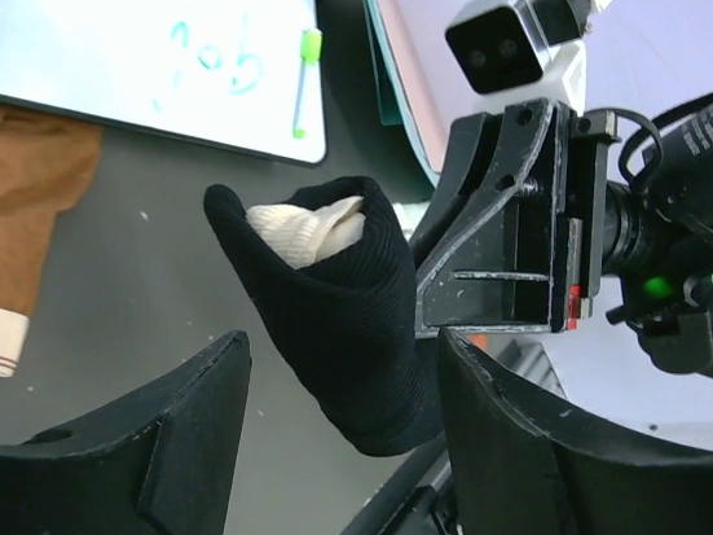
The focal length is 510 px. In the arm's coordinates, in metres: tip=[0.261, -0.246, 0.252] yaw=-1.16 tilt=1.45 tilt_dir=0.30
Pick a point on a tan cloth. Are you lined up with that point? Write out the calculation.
Tan cloth: pixel (16, 165)
Where the gripper would land if it went straight down: (341, 340)
Offset right in the image ~ -0.084 m
Offset up in the image ~ 0.155 m
Image right, in the arm's axes = (cos(yaw), sin(yaw)) = (cos(-1.16), sin(-1.16)) = (0.399, -0.917)
Image up, in the arm's axes = (-sin(yaw), cos(yaw)) = (0.917, 0.399)
Move = offset right * image right + offset up * image up = -0.084 * (0.399, -0.917) + 0.155 * (0.917, 0.399) = (0.109, 0.139) m
New position = tip + move = (0.261, -0.246) + (0.109, 0.139) = (0.370, -0.107) m
Length of the move = sqrt(0.109**2 + 0.139**2) = 0.177 m
Lined up (within 0.02 m)? 0.177 >= 0.02, so no
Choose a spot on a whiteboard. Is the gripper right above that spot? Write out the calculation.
Whiteboard: pixel (177, 48)
Where the gripper would land if it went straight down: (341, 340)
Offset right in the image ~ -0.022 m
Offset up in the image ~ 0.282 m
Image right, in the arm's axes = (cos(yaw), sin(yaw)) = (cos(-1.16), sin(-1.16)) = (0.399, -0.917)
Image up, in the arm's axes = (-sin(yaw), cos(yaw)) = (0.917, 0.399)
Move = offset right * image right + offset up * image up = -0.022 * (0.399, -0.917) + 0.282 * (0.917, 0.399) = (0.250, 0.133) m
New position = tip + move = (0.261, -0.246) + (0.250, 0.133) = (0.511, -0.113) m
Length of the move = sqrt(0.250**2 + 0.133**2) = 0.283 m
Lined up (within 0.02 m)? 0.283 >= 0.02, so no
